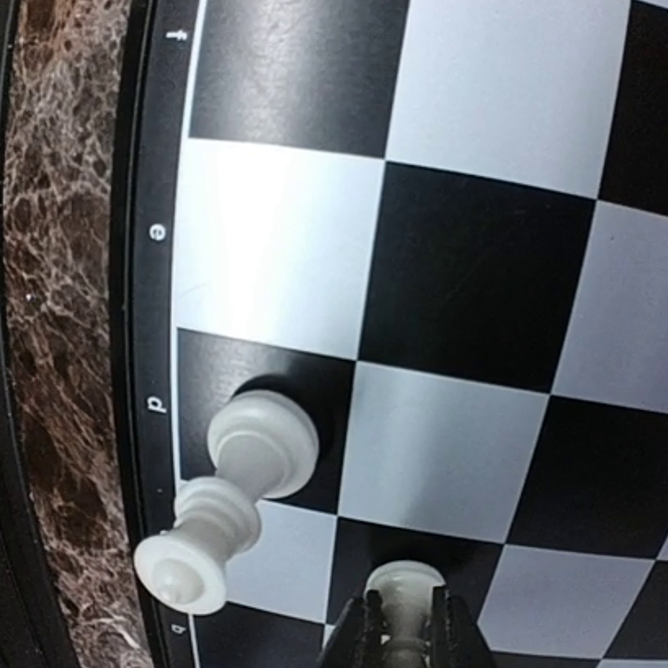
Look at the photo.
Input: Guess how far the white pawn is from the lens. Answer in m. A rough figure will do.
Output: 0.09 m
